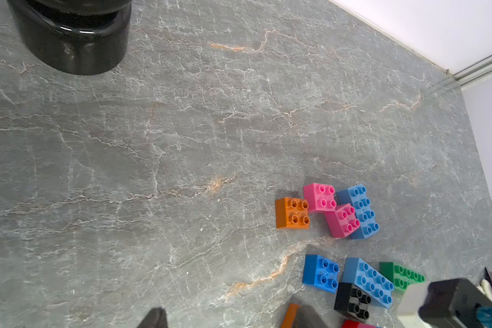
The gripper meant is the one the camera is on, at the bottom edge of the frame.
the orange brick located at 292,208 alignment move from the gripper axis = 7.4 cm to the right, 7.0 cm down
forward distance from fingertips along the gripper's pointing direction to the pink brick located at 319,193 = 20.5 cm
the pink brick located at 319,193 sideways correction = 11.3 cm to the right
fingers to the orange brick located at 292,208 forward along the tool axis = 17.8 cm
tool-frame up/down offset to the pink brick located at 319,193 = 6.6 cm down
